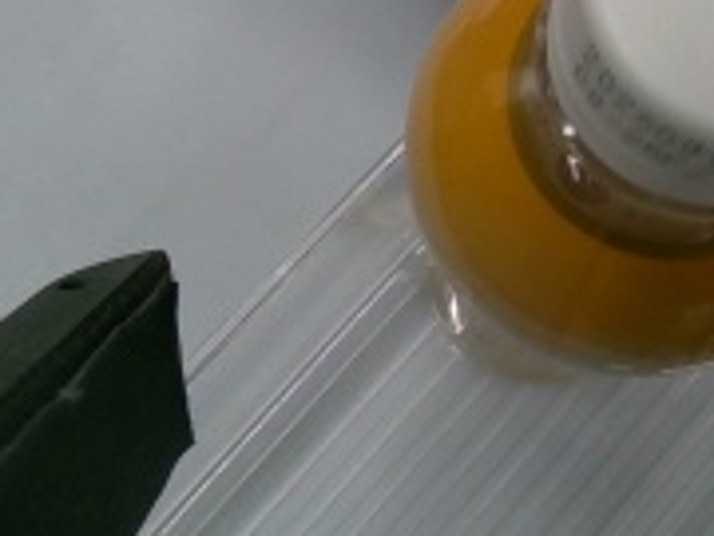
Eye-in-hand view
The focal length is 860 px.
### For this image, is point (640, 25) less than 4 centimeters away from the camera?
No.

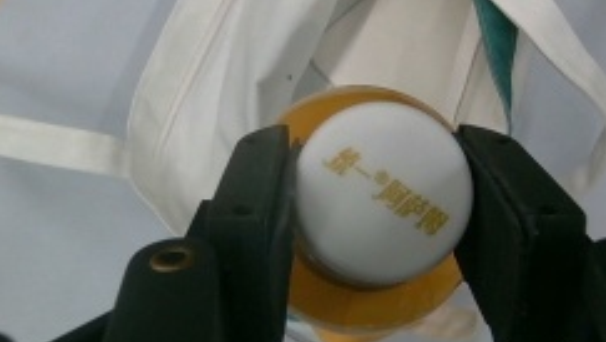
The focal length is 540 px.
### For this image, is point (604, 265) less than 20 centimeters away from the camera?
Yes.

